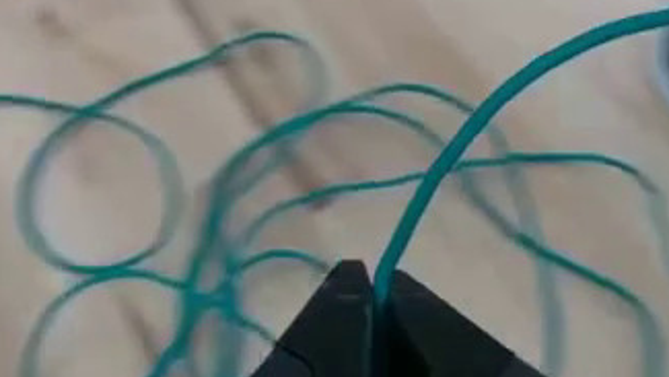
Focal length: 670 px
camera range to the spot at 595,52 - 10.5 inches
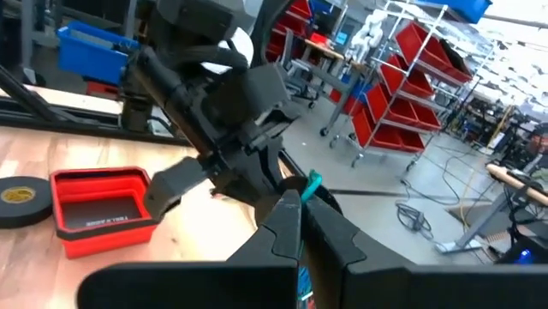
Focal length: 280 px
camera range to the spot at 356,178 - 112.7 inches
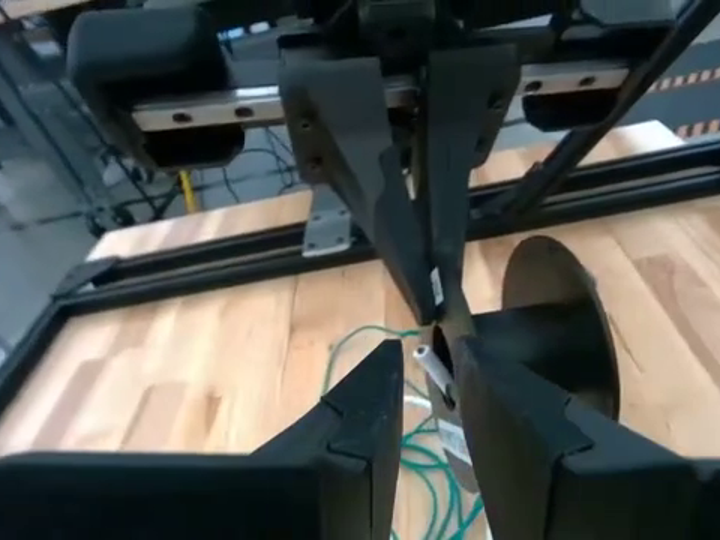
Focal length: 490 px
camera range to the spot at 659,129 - 21.3 inches
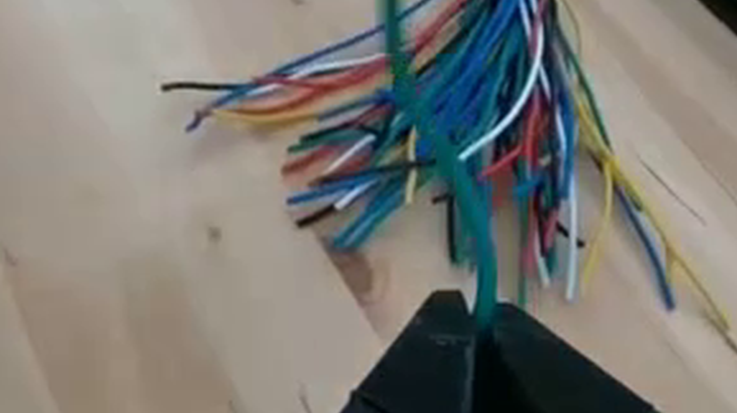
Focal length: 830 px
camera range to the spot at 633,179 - 11.7 inches
